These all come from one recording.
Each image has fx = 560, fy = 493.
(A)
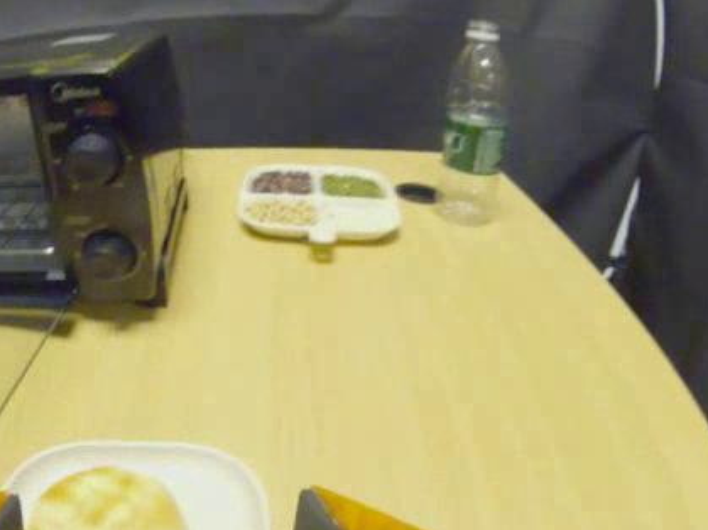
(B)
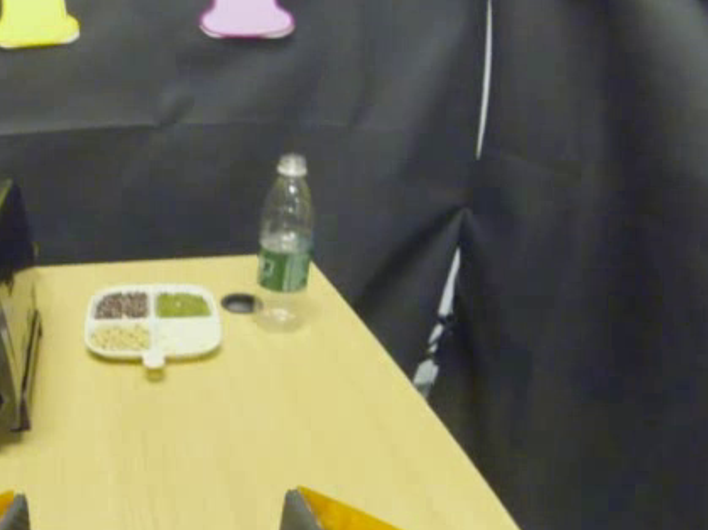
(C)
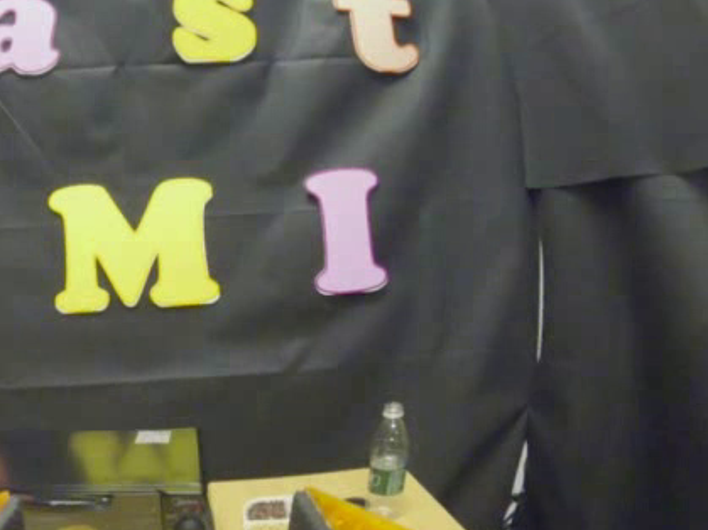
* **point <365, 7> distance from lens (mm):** 1250
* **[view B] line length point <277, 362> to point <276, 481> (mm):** 181
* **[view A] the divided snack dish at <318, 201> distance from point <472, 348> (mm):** 236
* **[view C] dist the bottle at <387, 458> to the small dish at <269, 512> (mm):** 213
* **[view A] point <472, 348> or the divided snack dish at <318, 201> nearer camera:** point <472, 348>
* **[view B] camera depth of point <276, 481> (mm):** 412
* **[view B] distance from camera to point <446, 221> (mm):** 1119
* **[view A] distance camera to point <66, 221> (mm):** 318
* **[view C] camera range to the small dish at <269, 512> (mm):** 778
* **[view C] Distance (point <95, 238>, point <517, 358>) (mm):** 1025
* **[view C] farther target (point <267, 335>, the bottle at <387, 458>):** point <267, 335>
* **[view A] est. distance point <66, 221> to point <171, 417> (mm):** 163
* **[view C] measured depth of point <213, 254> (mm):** 1119
